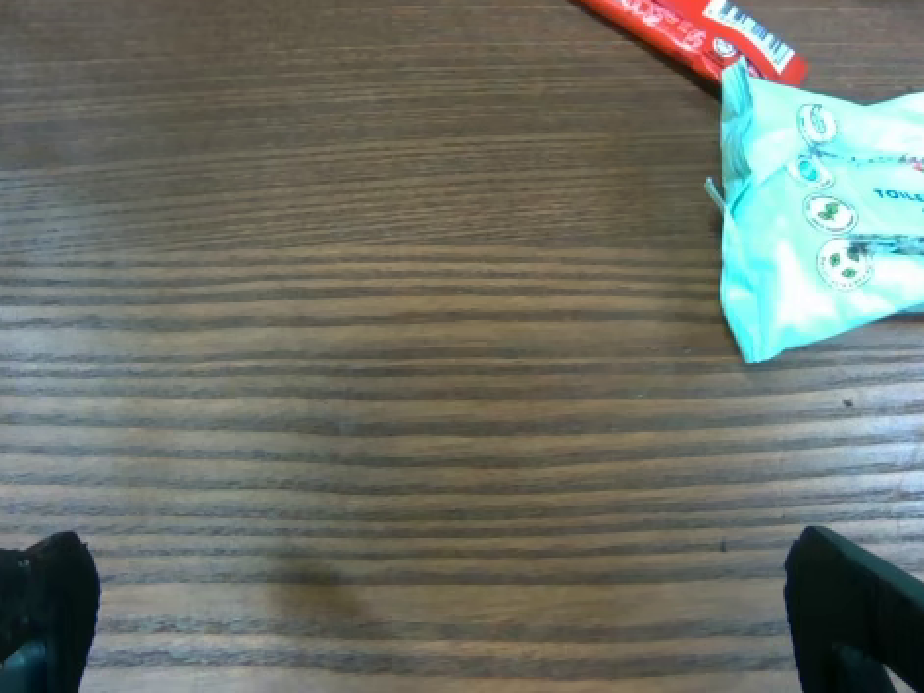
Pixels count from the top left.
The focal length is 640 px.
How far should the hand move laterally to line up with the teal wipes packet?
Right by 12.3 centimeters

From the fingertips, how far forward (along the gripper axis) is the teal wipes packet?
10.2 centimeters

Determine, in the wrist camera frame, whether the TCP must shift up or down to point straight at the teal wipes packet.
Up

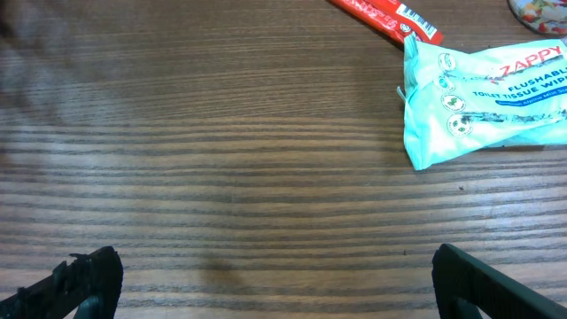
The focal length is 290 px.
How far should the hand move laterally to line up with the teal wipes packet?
Right by 12.3 centimeters

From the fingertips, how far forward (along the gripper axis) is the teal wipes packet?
10.2 centimeters

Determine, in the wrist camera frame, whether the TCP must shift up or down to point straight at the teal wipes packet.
Up

